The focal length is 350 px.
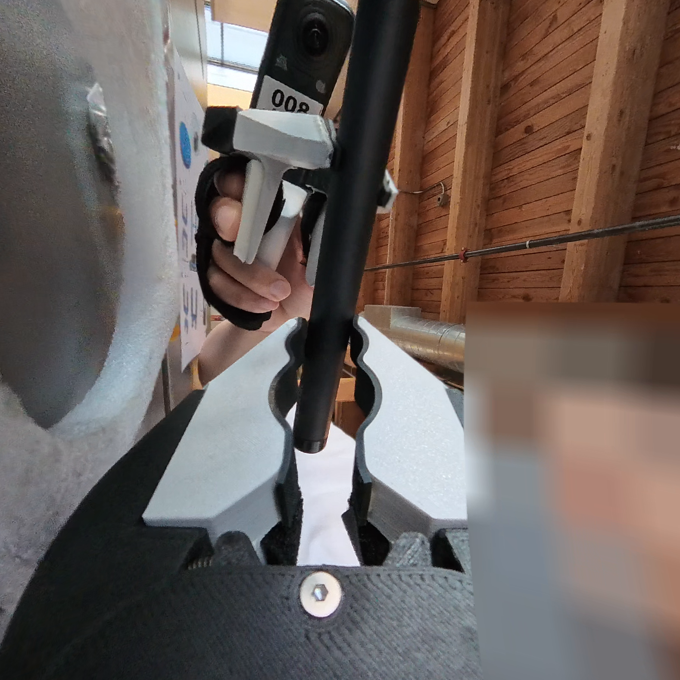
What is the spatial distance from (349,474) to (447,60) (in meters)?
4.75

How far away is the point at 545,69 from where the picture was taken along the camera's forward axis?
8.695 ft

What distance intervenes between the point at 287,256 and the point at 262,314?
0.04 meters

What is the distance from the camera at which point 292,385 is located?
4.23 inches

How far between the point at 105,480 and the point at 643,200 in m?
2.77

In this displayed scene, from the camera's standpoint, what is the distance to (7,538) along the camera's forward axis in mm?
61

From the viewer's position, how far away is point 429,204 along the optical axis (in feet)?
13.41

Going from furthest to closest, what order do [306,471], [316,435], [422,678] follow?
1. [306,471]
2. [316,435]
3. [422,678]

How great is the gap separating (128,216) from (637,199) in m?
2.74

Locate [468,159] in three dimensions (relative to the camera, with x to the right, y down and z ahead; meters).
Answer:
(1.096, -1.547, 3.081)

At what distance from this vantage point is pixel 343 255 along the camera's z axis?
4.55 inches

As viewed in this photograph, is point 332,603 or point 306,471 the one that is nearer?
point 332,603

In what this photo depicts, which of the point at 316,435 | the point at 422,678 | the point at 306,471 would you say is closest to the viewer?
the point at 422,678

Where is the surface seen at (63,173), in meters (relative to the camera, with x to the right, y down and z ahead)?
(-0.075, -0.045, 0.093)

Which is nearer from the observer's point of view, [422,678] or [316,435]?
[422,678]

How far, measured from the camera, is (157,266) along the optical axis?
129 millimetres

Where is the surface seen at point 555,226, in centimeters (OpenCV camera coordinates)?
(152.5, -80.2, 255.2)

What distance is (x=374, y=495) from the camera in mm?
69

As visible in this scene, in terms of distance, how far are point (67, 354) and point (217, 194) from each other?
0.11m

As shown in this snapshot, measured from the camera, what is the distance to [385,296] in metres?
4.36

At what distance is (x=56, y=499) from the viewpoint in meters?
0.07

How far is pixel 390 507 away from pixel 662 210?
2.66 meters
